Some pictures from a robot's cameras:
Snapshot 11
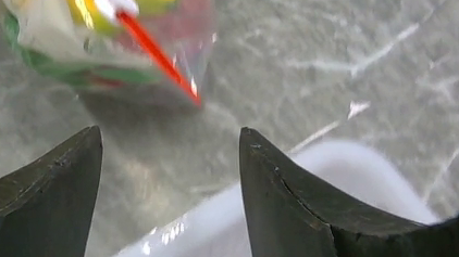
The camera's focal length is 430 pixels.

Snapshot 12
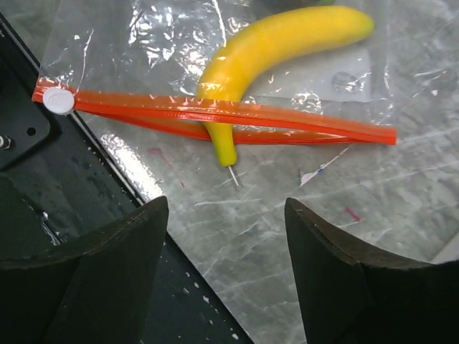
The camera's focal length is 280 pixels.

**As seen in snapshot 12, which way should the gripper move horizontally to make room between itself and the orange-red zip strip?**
left

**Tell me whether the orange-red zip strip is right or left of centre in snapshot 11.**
left

